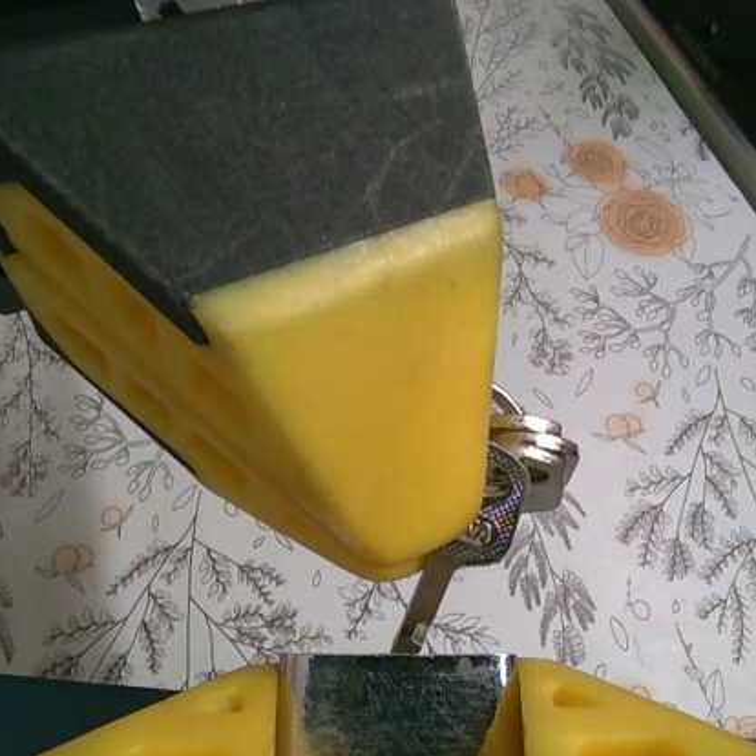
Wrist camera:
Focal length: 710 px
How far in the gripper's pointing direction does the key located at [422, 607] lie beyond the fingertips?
1.2 cm
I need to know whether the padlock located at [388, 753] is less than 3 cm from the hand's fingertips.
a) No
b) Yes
b
